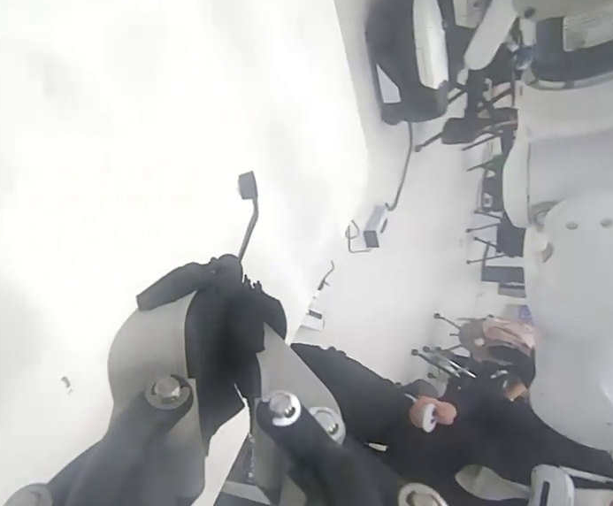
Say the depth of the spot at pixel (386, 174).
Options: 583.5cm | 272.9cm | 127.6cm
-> 272.9cm
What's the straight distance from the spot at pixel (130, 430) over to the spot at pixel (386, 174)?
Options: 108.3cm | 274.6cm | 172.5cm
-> 274.6cm
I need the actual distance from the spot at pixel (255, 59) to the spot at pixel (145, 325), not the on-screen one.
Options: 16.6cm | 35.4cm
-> 35.4cm
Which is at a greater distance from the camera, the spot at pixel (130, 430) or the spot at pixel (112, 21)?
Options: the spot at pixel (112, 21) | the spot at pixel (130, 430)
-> the spot at pixel (112, 21)
